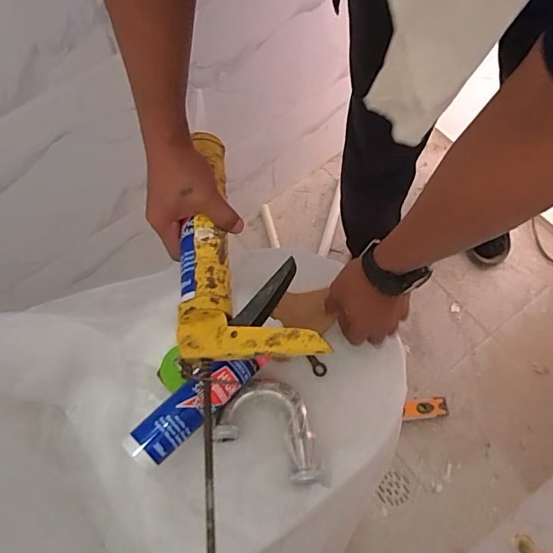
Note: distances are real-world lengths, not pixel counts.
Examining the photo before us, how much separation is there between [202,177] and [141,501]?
37.0 centimetres

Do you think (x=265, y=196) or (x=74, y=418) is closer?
(x=74, y=418)

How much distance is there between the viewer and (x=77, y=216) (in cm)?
81.8

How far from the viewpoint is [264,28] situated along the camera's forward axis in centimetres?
77.6

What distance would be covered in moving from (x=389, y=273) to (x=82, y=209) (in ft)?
1.901

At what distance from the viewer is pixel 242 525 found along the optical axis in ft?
1.679

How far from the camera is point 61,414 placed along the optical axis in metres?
0.584

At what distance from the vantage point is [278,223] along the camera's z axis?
1.129 meters

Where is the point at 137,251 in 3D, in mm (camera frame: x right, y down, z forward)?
(-285, -50, 945)

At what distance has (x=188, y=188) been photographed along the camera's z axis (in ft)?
1.507

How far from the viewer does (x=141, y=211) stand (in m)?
0.891

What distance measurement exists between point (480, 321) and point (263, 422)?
65.0 centimetres

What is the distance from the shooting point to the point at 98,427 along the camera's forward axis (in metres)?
0.546

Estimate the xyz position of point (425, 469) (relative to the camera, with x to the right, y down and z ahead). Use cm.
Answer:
(29.3, 38.4, 89.5)

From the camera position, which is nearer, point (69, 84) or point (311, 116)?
point (69, 84)

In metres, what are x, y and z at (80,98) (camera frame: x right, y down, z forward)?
(-0.278, -0.251, 0.664)

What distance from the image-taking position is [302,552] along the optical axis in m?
0.517

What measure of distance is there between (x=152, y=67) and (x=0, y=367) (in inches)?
13.79

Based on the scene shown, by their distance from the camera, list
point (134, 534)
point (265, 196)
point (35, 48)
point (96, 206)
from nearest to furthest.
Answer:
point (134, 534), point (35, 48), point (96, 206), point (265, 196)

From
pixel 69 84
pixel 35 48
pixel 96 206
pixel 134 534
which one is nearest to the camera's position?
pixel 134 534

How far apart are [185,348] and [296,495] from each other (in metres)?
0.234

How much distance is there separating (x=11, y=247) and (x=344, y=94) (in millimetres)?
727

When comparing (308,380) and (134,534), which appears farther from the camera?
(308,380)
